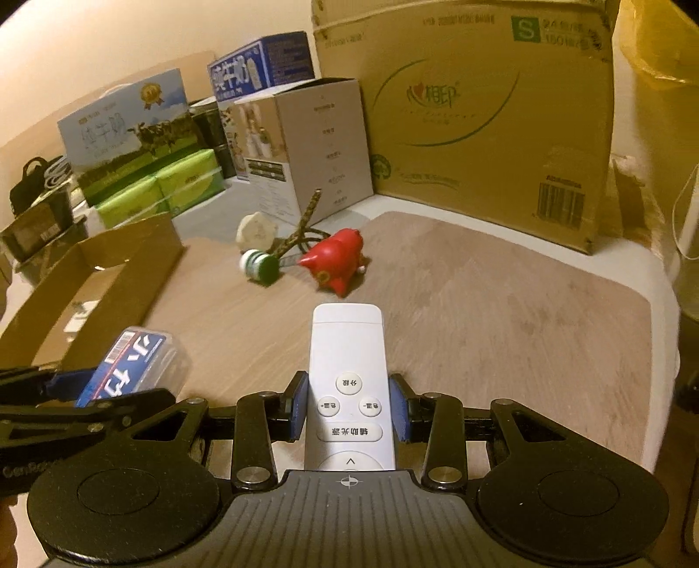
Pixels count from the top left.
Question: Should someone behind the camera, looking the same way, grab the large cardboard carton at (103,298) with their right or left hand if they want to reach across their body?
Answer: right

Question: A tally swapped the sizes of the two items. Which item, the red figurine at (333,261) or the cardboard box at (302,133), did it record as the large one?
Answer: the red figurine

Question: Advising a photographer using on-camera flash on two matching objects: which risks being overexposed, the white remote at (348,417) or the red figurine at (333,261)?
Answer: the white remote

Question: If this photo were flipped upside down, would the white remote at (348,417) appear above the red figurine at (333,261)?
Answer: yes

